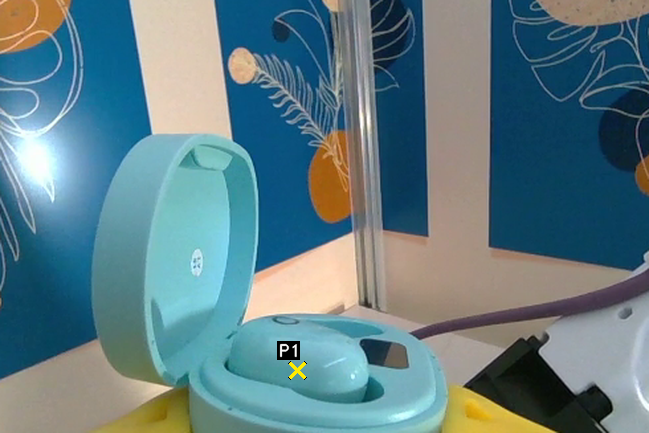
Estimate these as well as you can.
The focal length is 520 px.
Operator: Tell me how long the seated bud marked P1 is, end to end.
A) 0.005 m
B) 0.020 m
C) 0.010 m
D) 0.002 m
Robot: B
